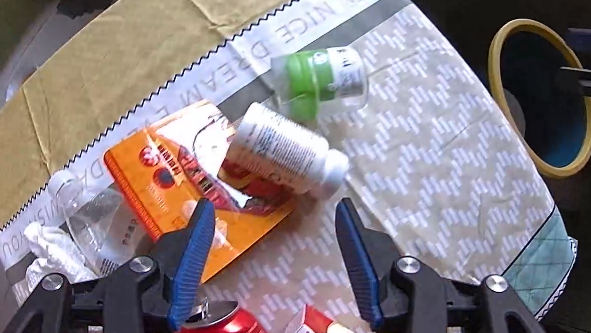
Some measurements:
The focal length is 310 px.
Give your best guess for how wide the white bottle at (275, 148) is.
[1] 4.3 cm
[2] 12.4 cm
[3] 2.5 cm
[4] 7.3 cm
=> 1
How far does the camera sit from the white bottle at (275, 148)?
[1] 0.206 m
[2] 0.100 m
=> 1
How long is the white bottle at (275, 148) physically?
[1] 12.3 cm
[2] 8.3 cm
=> 2
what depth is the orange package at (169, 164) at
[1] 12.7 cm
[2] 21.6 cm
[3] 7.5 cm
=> 2
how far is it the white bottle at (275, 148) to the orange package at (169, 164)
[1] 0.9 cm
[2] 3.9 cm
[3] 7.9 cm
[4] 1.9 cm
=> 3
